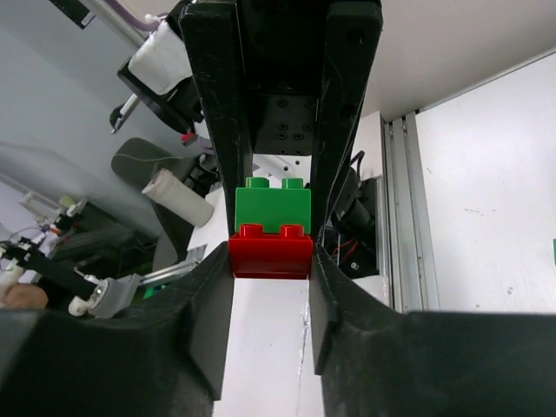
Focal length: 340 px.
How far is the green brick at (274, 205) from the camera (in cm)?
14.2
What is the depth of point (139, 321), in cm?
6.4
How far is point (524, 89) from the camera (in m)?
0.550
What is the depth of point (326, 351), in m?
0.076
